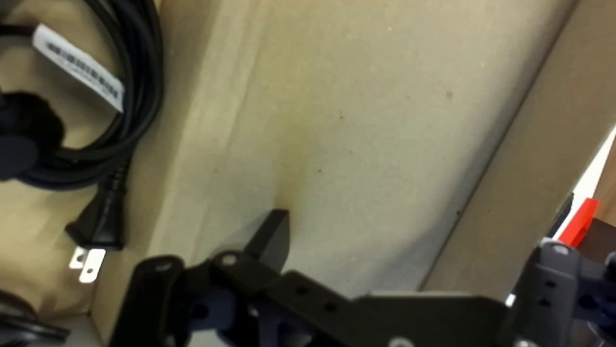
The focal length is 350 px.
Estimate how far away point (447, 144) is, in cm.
15.9
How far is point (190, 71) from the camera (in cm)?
12.2
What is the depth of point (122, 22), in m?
0.13
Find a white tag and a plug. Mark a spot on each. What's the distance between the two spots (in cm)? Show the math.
White tag: at (78, 63), depth ≈ 12.1 cm
Plug: at (95, 230), depth ≈ 15.0 cm
Offset across the image ≈ 6.3 cm
Depth offset = 15.0 - 12.1 = 2.9 cm
Distance = √(offset across the image² + depth offset²) = √(6.3² + 2.9²) = 6.9 cm
